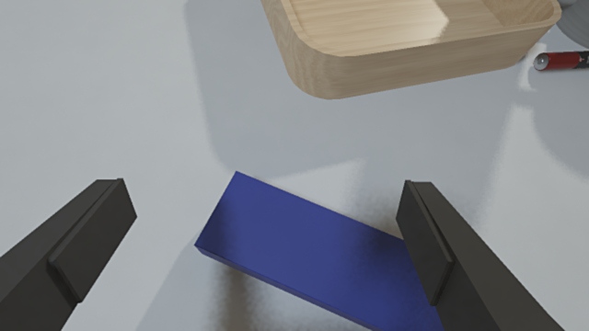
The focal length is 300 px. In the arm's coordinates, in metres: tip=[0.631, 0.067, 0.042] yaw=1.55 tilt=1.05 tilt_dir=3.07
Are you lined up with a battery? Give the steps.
Battery: at (561, 61)
Where the gripper would land if lowered vertically: (265, 238)
Offset right in the image ≈ 0.234 m
Offset up in the image ≈ 0.153 m
Image right, in the arm's axes = (cos(yaw), sin(yaw)) = (cos(1.55), sin(1.55)) = (0.021, 1.000)
Image up, in the arm's axes = (-sin(yaw), cos(yaw)) = (-1.000, 0.021)
Move = offset right * image right + offset up * image up = 0.234 * (0.021, 1.000) + 0.153 * (-1.000, 0.021) = (-0.148, 0.237) m
Target = tip + move = (0.631, 0.067) + (-0.148, 0.237) = (0.483, 0.304) m
Distance to move = sqrt((-0.148)^2 + 0.237^2) = 0.279 m
Lined up (within 0.02 m)? 0.279 >= 0.02, so no
